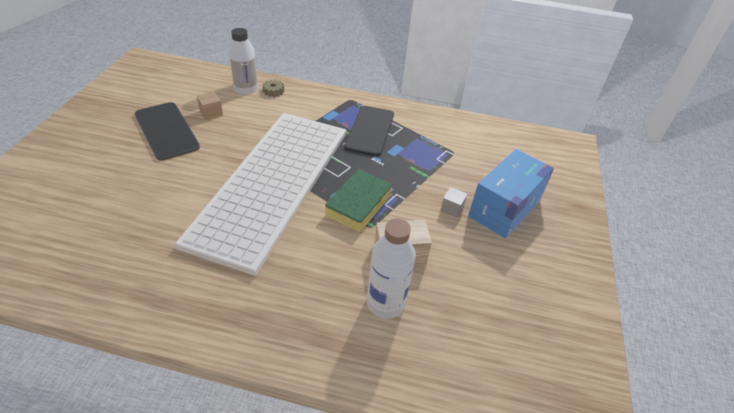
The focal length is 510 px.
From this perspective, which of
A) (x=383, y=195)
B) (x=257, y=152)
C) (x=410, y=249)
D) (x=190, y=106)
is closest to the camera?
(x=410, y=249)

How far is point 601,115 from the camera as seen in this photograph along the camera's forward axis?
8.521 ft

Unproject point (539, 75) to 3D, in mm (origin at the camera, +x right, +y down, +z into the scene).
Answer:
(706, -535, 2078)

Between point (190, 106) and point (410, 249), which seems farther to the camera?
point (190, 106)

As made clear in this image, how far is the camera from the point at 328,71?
2.723 metres

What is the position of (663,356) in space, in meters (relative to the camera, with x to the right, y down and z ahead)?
(0.958, 0.482, 1.638)

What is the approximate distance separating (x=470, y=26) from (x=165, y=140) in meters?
1.752

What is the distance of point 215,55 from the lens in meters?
2.765

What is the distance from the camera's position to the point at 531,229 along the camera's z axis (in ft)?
2.691

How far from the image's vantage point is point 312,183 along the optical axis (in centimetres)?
84.5

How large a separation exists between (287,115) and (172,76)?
0.963 feet

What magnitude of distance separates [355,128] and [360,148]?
0.202ft

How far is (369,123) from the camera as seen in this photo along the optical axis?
0.978m

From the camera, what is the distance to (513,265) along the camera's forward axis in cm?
76.3

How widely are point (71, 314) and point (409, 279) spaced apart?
0.439 metres

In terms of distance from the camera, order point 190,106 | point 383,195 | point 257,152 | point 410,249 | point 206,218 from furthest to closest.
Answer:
1. point 190,106
2. point 257,152
3. point 383,195
4. point 206,218
5. point 410,249

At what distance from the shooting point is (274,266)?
733mm

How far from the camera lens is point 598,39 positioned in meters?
1.925

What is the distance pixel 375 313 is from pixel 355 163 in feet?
1.029

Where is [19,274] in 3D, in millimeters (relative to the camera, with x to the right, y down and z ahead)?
(-476, 94, 694)

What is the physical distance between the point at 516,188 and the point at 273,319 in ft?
1.336

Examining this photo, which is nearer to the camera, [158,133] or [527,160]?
[527,160]
